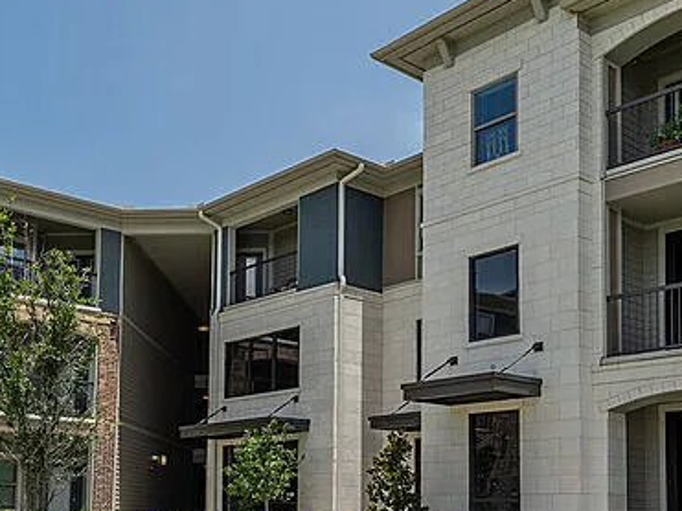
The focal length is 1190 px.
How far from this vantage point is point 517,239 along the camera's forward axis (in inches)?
788

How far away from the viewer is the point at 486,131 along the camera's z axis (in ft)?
69.5

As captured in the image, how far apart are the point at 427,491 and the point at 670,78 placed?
8185 mm

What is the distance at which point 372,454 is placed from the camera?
24342 mm

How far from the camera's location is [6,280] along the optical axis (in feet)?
38.1

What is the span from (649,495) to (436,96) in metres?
7.81

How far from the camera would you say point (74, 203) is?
91.4 feet

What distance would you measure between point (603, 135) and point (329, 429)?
841 cm

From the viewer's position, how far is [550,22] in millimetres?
19897

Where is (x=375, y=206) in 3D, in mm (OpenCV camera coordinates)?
(738, -1071, 25650)

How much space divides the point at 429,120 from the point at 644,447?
6930mm

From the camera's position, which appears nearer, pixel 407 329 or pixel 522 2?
pixel 522 2

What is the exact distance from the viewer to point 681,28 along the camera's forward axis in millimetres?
18877

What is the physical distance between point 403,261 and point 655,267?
6325 millimetres

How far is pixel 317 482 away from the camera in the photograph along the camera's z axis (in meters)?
24.1

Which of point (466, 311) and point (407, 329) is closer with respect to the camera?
point (466, 311)

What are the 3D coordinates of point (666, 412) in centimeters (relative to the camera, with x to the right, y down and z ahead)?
(508, 241, 1940)

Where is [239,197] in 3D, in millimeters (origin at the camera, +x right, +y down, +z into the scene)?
(-2319, -1342, 27198)

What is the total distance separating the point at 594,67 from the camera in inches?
766

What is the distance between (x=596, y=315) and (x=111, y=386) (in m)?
13.2
